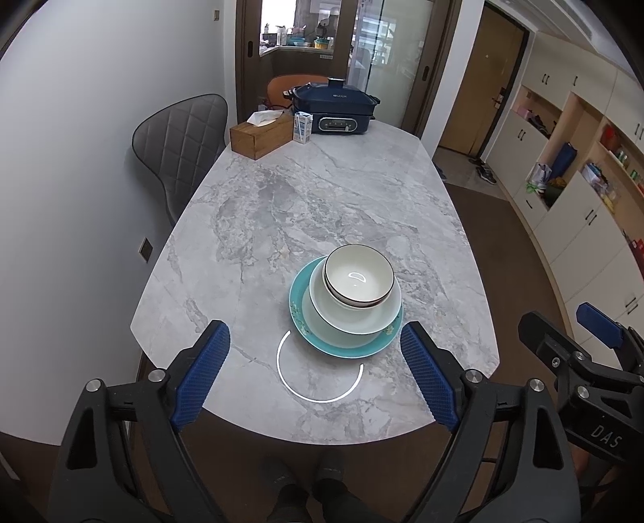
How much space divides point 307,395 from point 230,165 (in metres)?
0.67

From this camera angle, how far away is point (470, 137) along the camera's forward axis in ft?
8.45

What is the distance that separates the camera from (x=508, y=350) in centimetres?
117.6

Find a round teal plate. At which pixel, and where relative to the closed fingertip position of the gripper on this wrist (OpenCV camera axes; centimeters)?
[346,346], offset (5.4, 11.0, 25.9)

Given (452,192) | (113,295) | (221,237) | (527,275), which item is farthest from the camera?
(452,192)

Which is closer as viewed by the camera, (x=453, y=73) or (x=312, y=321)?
(x=312, y=321)

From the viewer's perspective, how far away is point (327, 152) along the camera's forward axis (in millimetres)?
806

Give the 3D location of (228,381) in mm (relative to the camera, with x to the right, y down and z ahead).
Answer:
(-142, 206, 363)

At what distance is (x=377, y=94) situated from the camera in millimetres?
1742

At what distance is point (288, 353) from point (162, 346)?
23.8 centimetres

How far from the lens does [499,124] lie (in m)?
2.21

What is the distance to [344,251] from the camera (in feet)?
1.37

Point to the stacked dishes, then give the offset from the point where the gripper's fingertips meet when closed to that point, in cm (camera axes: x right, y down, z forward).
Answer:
(349, 306), offset (5.5, 3.9, 24.3)

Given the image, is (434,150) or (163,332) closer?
(163,332)

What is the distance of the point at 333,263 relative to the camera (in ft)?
1.32

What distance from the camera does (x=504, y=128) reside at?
215.0 cm

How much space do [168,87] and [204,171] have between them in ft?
1.69

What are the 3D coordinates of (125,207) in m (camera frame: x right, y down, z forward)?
(-0.769, -0.206, 0.791)

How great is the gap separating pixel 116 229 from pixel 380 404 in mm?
1039
